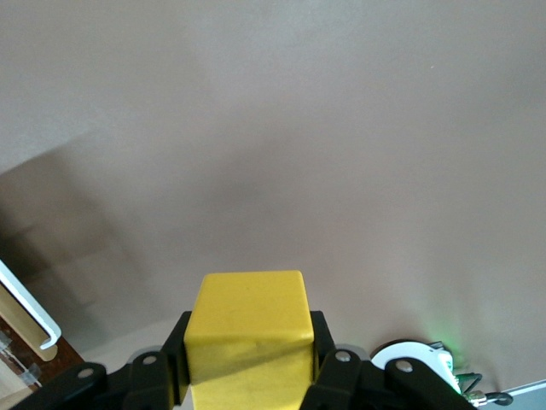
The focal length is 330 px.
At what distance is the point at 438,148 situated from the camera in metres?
0.489

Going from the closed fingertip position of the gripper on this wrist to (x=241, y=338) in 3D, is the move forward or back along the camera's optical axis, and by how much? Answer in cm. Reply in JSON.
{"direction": "back", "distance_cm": 4.0}

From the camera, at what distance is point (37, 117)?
0.474 meters

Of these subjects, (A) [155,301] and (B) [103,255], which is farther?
(A) [155,301]

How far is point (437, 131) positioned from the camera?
0.479m

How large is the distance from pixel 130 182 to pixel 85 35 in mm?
206

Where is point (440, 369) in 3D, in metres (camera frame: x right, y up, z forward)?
(0.308, -0.303, 0.608)

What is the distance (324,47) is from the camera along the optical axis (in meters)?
0.437

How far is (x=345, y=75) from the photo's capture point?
1.478 ft

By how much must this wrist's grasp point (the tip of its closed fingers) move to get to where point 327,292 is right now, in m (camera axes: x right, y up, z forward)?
(0.104, -0.094, 0.427)

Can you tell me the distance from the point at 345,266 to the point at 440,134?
0.256 metres

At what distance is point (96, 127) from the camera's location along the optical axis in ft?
1.573

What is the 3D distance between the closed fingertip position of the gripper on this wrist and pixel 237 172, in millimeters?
362

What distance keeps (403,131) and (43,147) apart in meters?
0.535

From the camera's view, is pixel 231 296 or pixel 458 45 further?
pixel 458 45

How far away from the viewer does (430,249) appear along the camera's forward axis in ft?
1.827

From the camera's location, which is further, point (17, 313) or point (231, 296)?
point (17, 313)

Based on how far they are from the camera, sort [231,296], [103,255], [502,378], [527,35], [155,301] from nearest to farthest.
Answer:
[231,296] → [527,35] → [103,255] → [155,301] → [502,378]

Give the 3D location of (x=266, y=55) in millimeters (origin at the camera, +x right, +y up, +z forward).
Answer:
(-11, 203, 441)

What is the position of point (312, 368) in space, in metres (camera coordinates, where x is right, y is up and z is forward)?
(0.014, -0.062, 0.125)

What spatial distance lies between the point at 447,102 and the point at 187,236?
0.445m

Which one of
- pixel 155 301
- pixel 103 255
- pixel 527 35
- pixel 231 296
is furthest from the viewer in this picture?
pixel 155 301

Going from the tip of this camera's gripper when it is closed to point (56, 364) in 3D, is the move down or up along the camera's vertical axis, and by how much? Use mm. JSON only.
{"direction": "down", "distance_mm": 169}

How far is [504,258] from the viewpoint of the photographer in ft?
1.848

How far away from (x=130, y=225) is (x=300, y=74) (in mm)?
357

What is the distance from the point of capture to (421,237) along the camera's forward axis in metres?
0.548

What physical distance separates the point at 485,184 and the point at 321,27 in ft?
1.129
